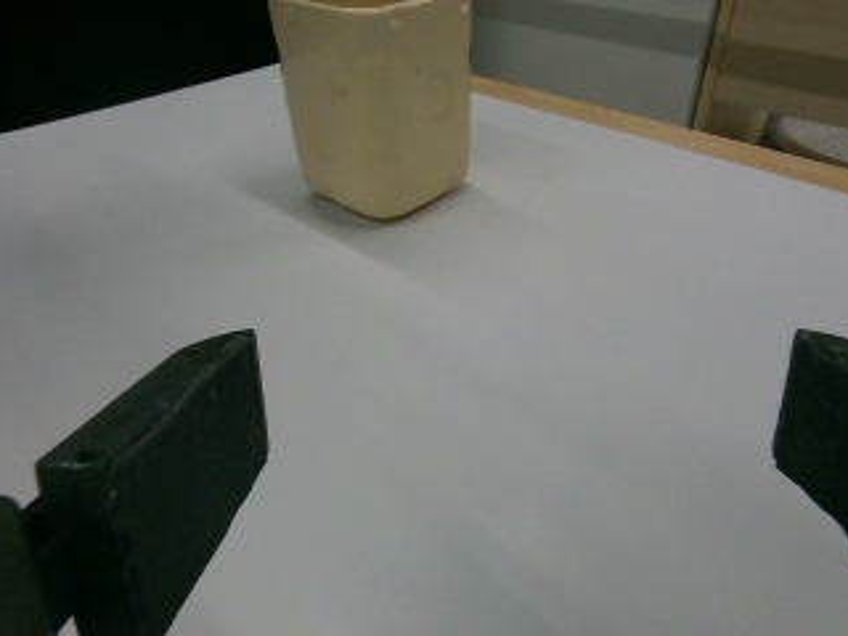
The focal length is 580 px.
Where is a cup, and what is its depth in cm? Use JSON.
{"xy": [374, 104], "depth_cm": 27.8}
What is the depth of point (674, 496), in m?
0.182
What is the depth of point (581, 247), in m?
0.301
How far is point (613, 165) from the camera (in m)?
0.382
